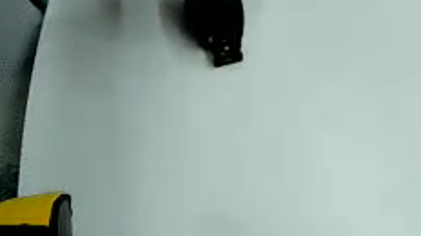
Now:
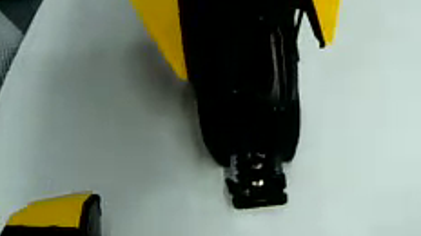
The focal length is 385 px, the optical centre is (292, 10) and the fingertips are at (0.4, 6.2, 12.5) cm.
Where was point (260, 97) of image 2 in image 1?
out of view
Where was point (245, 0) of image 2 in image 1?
out of view
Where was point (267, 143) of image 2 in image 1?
[227, 29]
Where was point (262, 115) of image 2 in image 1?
[222, 12]
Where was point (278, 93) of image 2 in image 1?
out of view
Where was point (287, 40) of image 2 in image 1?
out of view
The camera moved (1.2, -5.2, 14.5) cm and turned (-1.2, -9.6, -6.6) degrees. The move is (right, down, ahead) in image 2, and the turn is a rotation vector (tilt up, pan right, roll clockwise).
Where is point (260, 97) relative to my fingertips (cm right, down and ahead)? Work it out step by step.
Match in image 1: out of view, so can't triangulate
Estimated depth ≈ 14.4 cm
Right of the camera = (x - centre x) * depth / focal length = (260 - 292) * 14.4 / 385 = -1.2 cm
Down from the camera = (y - centre y) * depth / focal length = (97 - 10) * 14.4 / 385 = 3.3 cm
From the fingertips = (right, down, depth) - fingertips = (-1.2, 3.3, 14.4) - (0.4, 6.2, 12.5) = (-1.6, -2.9, 1.9) cm
Between the fingers? no
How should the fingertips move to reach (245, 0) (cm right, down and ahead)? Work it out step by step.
Match in image 1: out of view, so can't triangulate
Estimated depth ≈ 13.7 cm
Right of the camera = (x - centre x) * depth / focal length = (245 - 292) * 13.7 / 385 = -1.7 cm
Down from the camera = (y - centre y) * depth / focal length = (0 - 10) * 13.7 / 385 = -0.4 cm
From the fingertips = (right, down, depth) - fingertips = (-1.7, -0.4, 13.7) - (0.4, 6.2, 12.5) = (-2.1, -6.6, 1.2) cm
Between the fingers? no
